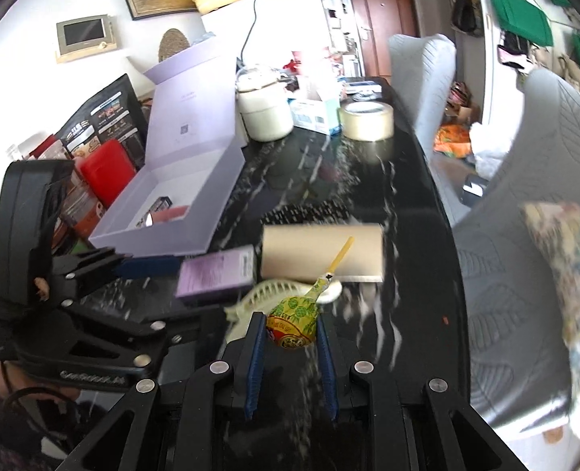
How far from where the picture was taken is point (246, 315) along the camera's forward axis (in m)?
0.202

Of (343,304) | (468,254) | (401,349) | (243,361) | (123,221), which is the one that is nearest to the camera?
(243,361)

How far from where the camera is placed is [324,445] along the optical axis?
5.05 inches

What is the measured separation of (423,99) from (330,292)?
1.534ft

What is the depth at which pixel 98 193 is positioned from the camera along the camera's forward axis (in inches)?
14.97

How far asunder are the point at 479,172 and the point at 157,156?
5.797 ft

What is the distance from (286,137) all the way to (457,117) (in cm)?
194.1

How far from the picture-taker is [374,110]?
429 mm

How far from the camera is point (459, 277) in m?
0.197

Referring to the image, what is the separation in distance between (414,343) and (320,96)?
425 mm

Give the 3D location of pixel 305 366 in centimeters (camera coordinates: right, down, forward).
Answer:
(1.2, 10.4, 17.7)

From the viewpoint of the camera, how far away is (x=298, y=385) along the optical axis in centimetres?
16.7

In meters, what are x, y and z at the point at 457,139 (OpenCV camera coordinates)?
(1.261, -0.759, 1.470)

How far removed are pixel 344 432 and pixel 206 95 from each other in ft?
1.820

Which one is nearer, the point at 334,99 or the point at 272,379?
the point at 272,379

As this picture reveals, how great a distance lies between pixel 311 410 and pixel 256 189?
30.3 centimetres

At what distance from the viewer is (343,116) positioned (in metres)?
0.411

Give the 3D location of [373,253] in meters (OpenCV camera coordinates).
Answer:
(0.066, 0.014, 0.189)

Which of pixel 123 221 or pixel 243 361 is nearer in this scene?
pixel 243 361

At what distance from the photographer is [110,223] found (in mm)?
357

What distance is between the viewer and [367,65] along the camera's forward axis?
9.705 feet

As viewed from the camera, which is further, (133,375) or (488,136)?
(488,136)

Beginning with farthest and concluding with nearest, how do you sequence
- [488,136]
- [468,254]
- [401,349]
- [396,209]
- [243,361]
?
[488,136]
[468,254]
[396,209]
[401,349]
[243,361]
